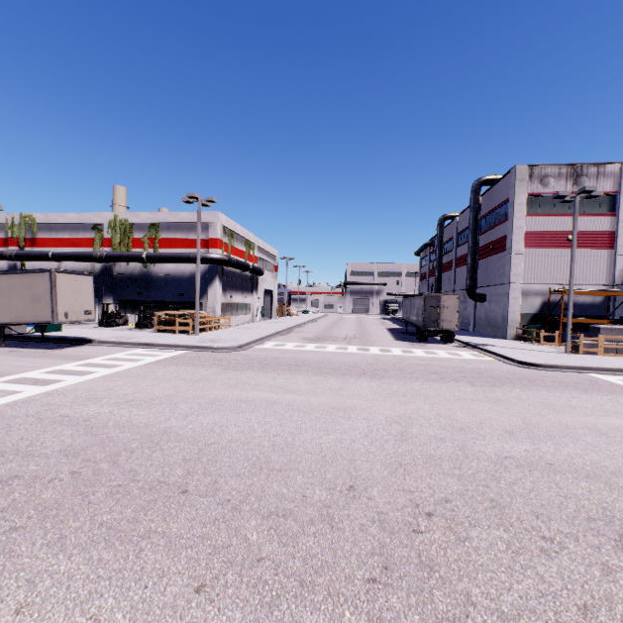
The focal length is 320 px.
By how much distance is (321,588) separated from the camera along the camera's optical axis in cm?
326

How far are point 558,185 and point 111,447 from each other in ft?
114

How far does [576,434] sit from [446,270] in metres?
43.4

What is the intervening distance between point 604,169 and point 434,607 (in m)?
35.8

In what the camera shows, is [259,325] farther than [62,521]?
Yes

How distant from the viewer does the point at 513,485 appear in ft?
17.4

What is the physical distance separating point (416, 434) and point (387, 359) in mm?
10202

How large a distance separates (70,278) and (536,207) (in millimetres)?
34568

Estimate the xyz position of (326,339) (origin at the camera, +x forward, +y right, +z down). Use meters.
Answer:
(25.87, 1.22, 2.30)

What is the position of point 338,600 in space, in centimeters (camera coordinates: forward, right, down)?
(313, 27, 289)

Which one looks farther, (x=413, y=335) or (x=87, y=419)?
(x=413, y=335)

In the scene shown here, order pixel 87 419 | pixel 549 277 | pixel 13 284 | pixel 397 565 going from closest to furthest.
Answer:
pixel 397 565
pixel 87 419
pixel 13 284
pixel 549 277

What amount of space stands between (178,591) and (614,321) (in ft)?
108

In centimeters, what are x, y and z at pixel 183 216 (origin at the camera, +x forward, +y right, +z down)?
(3022, -1215, -901)

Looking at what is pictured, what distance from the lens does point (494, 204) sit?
31.5 m

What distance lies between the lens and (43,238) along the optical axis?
32.7m

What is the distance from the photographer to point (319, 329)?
35.3m

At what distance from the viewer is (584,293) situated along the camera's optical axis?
81.8 ft

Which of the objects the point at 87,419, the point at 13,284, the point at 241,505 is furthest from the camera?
the point at 13,284

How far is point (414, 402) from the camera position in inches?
381

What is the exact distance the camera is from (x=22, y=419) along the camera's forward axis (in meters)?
7.41

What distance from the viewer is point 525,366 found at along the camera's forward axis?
52.2 feet

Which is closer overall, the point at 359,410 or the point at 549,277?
the point at 359,410
